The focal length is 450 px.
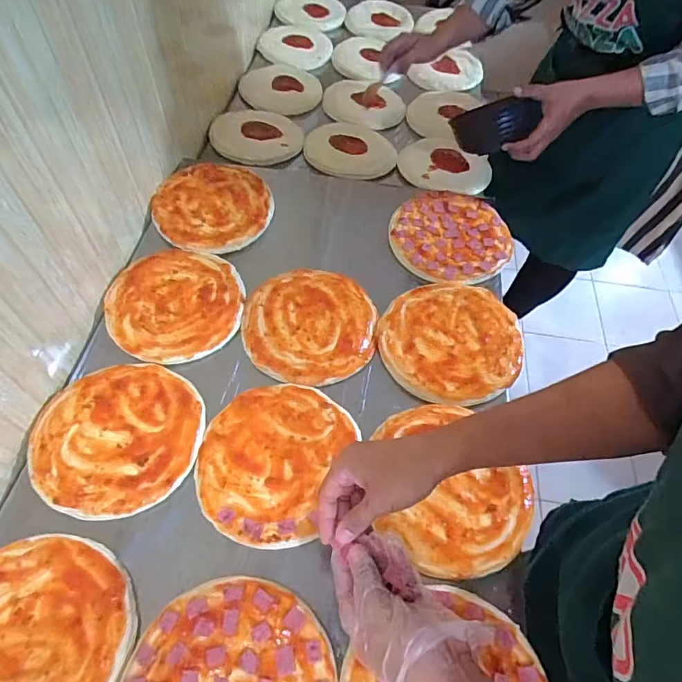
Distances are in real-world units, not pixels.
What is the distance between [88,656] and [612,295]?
2023 mm

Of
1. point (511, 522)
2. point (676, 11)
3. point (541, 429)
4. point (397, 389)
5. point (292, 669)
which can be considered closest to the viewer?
point (541, 429)

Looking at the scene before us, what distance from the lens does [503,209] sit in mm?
1070

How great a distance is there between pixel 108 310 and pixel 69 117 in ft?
0.83

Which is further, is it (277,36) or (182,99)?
(277,36)

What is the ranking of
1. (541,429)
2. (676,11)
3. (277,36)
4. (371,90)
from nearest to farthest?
(541,429) < (676,11) < (371,90) < (277,36)

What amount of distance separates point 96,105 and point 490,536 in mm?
726

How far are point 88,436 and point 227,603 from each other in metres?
0.26

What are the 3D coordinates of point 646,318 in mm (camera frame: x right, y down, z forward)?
(1257, -93, 1846)

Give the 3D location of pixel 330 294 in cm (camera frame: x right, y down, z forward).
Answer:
(-1.5, -7.2, 69.2)

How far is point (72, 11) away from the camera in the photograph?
0.52m

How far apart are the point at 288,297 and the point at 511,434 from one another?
1.326ft

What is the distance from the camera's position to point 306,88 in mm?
1085

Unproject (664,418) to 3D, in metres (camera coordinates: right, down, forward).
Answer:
(0.245, 0.059, 0.340)

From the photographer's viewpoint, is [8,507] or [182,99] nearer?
[8,507]

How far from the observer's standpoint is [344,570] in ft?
1.36

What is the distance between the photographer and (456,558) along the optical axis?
495 millimetres

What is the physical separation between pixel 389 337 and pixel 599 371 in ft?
1.03

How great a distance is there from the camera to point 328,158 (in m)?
0.94

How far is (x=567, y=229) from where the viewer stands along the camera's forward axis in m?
1.10

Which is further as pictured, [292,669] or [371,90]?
[371,90]

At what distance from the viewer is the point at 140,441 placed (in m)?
0.56

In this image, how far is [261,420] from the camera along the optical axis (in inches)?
22.83
